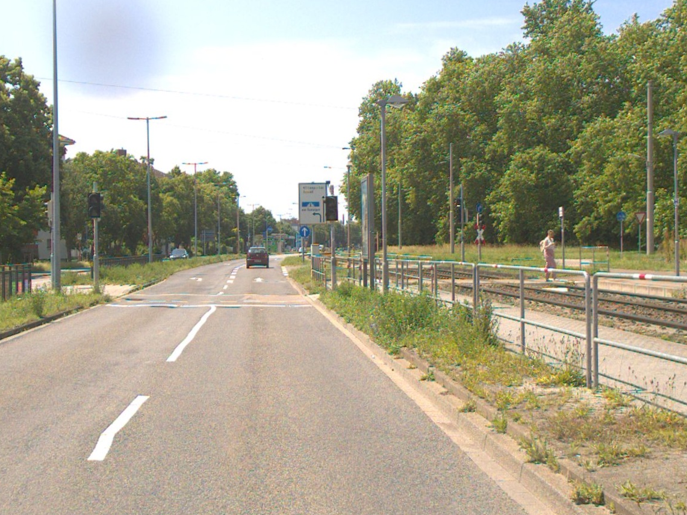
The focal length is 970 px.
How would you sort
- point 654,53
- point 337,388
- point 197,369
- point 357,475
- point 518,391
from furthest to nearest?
point 654,53 → point 197,369 → point 337,388 → point 518,391 → point 357,475

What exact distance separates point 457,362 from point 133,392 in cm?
339

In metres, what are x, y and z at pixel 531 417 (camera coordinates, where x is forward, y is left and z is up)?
(7.32, -1.39, -1.13)

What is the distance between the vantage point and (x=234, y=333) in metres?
16.9

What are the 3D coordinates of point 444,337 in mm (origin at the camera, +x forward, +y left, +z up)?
(12272, -1253, -958)

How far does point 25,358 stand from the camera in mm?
12965

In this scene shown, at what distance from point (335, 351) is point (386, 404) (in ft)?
15.6

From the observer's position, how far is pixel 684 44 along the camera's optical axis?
70.0 metres

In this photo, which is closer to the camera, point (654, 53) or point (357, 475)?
point (357, 475)

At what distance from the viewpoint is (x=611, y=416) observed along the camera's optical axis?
715 cm

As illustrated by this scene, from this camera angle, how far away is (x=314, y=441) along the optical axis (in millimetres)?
7584

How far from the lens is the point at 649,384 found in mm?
8698

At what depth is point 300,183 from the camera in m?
50.9

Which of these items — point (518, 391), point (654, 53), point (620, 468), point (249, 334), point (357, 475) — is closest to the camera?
point (620, 468)

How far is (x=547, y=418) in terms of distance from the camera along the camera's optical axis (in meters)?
7.28

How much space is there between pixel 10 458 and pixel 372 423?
3.05 m

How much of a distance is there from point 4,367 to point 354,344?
5.22 metres

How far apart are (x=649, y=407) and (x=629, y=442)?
944 mm

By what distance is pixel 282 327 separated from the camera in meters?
18.4

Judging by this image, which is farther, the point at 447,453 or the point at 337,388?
the point at 337,388

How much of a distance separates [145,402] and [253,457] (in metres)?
2.72

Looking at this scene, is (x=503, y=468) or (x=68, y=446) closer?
(x=503, y=468)

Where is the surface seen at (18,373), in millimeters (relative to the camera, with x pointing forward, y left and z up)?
(11322, 3837, -1312)
